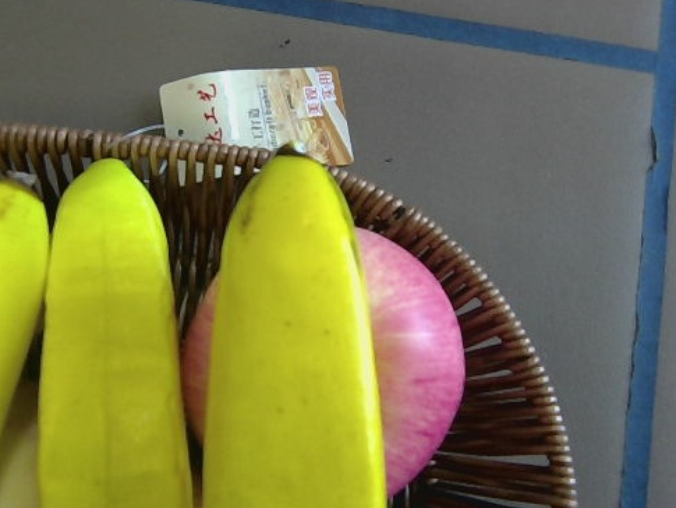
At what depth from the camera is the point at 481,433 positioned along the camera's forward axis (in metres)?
0.22

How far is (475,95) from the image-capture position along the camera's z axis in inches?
10.44

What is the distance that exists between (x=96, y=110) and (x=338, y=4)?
0.355ft

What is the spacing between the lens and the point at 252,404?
130 millimetres

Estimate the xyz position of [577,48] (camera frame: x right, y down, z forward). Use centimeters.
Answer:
(10.0, -8.6, 27.0)

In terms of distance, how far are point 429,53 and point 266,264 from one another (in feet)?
0.54

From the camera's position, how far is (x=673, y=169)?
0.26 meters

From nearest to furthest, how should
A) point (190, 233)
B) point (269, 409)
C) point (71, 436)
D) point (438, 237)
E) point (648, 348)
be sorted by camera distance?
point (269, 409) → point (71, 436) → point (438, 237) → point (190, 233) → point (648, 348)

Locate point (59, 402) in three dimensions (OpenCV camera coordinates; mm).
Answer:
(-66, 35, 152)

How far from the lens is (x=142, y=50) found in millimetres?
262

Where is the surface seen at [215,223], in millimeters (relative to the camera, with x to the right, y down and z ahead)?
(-44, -11, 231)

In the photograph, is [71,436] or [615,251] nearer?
[71,436]

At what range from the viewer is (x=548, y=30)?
271 millimetres

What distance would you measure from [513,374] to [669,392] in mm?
83

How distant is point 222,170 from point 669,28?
19.9cm

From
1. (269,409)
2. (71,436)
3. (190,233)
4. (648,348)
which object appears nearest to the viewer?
(269,409)

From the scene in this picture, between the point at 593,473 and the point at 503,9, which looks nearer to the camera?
the point at 593,473

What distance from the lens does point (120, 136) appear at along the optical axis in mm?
212

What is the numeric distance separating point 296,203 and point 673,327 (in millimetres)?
185

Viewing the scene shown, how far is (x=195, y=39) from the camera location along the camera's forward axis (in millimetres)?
264

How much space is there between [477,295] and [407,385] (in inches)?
2.30

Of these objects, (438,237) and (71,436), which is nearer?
(71,436)

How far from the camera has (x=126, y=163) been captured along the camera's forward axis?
0.702ft
